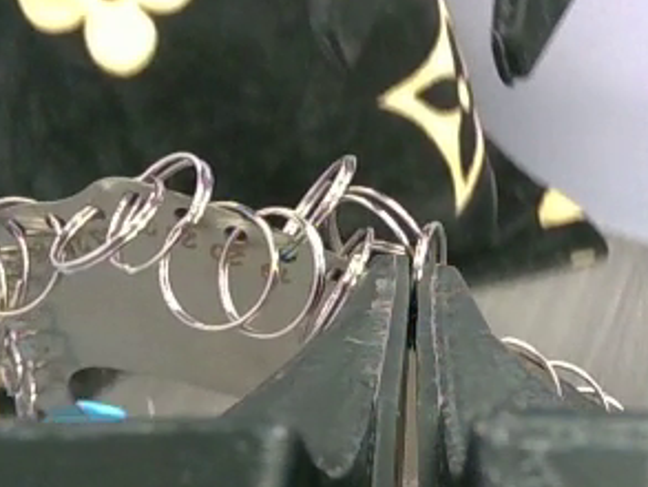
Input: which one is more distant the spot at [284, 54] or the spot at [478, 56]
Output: The spot at [478, 56].
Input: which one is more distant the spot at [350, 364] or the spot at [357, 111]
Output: The spot at [357, 111].
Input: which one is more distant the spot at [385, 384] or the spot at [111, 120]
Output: The spot at [111, 120].
